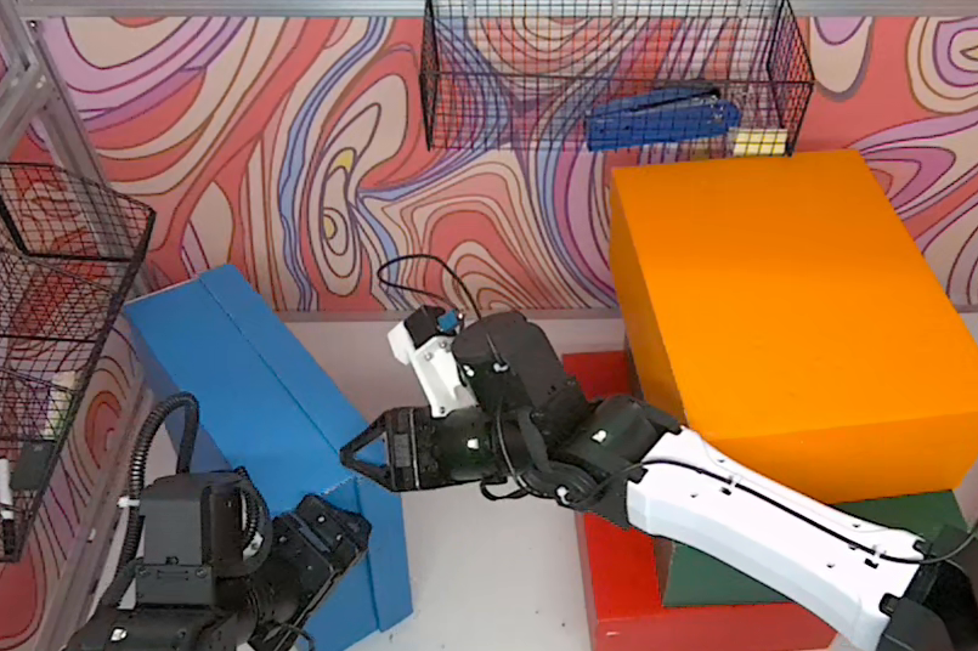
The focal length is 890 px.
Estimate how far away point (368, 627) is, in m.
0.89
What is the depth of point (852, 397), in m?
0.69
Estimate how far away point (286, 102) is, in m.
1.03
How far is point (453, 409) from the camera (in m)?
0.71
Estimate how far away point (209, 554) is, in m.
0.59
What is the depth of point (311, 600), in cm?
68.2
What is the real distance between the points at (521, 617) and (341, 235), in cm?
55.6
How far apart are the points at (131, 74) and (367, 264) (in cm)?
35.8
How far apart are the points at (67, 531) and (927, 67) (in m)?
1.13
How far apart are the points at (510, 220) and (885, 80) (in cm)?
47.3
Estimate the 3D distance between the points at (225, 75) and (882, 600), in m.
0.88
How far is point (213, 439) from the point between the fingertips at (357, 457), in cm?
12.6
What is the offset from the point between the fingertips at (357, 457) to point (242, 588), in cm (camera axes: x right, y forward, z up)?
-5.1, -14.4, -8.3
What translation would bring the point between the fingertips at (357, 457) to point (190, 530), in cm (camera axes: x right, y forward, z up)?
-6.6, -20.1, -3.4
